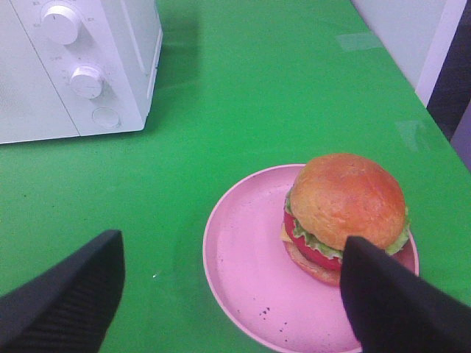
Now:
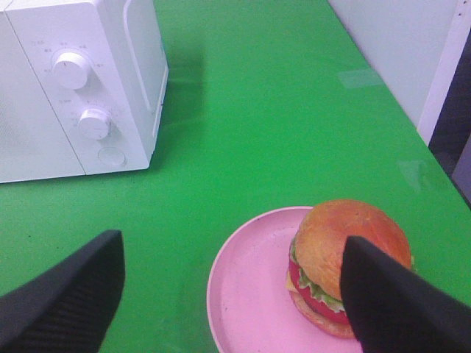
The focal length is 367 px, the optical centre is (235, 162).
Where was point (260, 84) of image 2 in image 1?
[256, 47]
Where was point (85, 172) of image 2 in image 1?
[79, 133]
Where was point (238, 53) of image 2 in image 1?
[234, 16]
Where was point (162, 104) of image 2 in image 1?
[156, 68]
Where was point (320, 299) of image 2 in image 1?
[314, 247]
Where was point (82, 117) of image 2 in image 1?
[73, 75]
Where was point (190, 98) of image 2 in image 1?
[185, 61]
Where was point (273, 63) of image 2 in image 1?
[270, 26]
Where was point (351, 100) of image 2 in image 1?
[349, 62]
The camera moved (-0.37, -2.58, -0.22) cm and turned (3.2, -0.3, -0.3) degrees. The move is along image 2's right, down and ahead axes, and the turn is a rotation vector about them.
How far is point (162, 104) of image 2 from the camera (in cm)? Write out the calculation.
Match in image 1: (156, 68)
Lens distortion: small
Without the rotation = (156, 68) rotated by (-3.2, 0.3, 0.3) degrees = (159, 89)
Disparity in y = 89 - 104 = -15 px
Pixels from centre = 89 - 162 = -73 px
Depth = (focal length · move down - pixels from centre · move ahead) / disparity = (367 · (-2.58) - (-73) · (-0.22)) / (-15) = (-946.86 - 16.06) / (-15) = -962.92 / (-15) = 64.2 cm
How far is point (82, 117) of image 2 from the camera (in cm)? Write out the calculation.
Match in image 1: (73, 75)
Lens distortion: small
Without the rotation = (73, 75) rotated by (-3.2, 0.3, 0.3) degrees = (78, 96)
Disparity in y = 96 - 117 = -21 px
Pixels from centre = 96 - 162 = -66 px
Depth = (focal length · move down - pixels from centre · move ahead) / disparity = (367 · (-2.58) - (-66) · (-0.22)) / (-21) = (-946.86 - 14.52) / (-21) = -961.38 / (-21) = 45.8 cm
